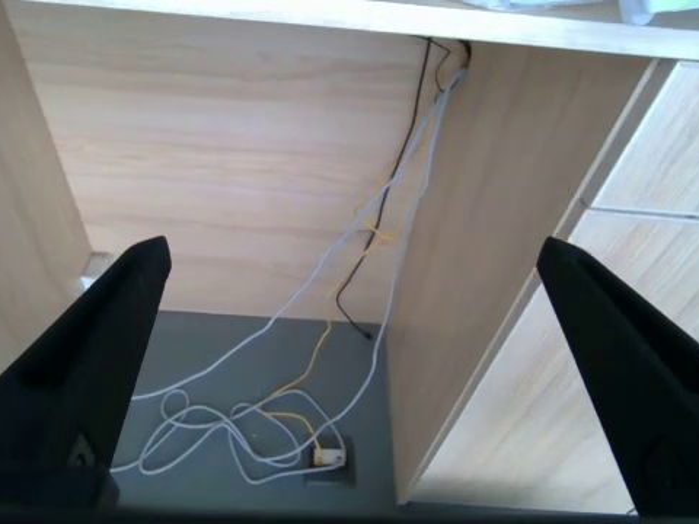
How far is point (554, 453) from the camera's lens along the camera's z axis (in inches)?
30.52

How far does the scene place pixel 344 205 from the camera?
102.4 cm

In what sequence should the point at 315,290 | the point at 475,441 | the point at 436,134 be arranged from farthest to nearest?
1. the point at 315,290
2. the point at 436,134
3. the point at 475,441

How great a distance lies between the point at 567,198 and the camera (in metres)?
0.45

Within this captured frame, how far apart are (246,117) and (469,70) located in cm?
39.0

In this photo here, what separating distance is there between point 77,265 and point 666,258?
1.04 m

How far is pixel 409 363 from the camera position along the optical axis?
0.98 m

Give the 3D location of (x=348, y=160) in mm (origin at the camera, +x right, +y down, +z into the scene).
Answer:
(1, -194, 950)

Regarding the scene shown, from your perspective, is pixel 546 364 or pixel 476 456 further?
pixel 476 456

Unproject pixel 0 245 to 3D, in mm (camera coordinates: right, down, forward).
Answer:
(-580, -28, 786)

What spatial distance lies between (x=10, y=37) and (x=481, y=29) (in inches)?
31.30

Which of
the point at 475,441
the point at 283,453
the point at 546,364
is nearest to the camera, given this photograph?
the point at 546,364

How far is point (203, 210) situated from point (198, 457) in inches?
20.97

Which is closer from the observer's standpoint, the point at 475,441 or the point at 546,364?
the point at 546,364

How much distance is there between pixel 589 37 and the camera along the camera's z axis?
329 millimetres

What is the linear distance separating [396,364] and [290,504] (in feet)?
1.22

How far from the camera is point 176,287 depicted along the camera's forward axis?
47.31 inches

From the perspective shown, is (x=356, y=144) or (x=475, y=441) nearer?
(x=475, y=441)

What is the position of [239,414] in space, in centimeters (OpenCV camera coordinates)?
(-24.7, 34.7, 109.3)

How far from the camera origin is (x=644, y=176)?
406 millimetres

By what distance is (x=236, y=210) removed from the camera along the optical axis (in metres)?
1.03

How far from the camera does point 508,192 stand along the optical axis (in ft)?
1.89

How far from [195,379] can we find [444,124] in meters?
0.79
